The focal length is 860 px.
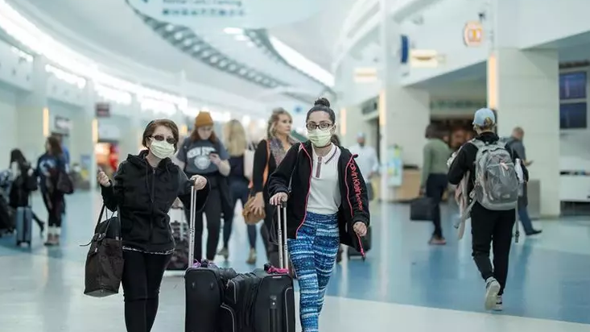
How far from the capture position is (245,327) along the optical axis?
4.49 m

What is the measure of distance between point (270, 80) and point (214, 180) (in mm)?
47549

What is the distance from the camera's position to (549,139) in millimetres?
16256

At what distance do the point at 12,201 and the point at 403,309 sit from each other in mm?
7587

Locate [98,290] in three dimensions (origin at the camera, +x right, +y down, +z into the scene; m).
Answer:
(-1.04, 0.66, 4.56)

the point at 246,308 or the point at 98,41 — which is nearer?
the point at 246,308

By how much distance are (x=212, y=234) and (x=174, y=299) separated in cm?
126

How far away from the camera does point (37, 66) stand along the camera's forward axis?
30.5 metres

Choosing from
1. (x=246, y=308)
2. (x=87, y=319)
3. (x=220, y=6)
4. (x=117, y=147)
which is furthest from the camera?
(x=117, y=147)

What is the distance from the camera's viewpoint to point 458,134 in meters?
11.0

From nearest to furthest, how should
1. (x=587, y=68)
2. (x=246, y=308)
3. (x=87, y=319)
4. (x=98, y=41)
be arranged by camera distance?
1. (x=246, y=308)
2. (x=87, y=319)
3. (x=587, y=68)
4. (x=98, y=41)

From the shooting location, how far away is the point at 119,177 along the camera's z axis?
4.73m

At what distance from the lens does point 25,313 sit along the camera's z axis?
21.1 ft

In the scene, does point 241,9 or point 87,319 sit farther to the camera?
point 241,9

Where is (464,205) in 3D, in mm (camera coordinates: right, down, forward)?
(1329, 305, 6699)

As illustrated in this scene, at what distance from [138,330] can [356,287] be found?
3.39m

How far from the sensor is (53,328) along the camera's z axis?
5.85 meters

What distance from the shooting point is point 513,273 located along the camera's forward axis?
8612 millimetres

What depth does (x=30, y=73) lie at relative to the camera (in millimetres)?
30028

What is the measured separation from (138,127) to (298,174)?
41.8 meters

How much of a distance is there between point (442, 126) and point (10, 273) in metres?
23.6

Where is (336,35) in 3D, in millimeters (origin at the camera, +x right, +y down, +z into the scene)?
(1836, -5738, 37531)

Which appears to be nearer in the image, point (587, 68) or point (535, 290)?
point (535, 290)
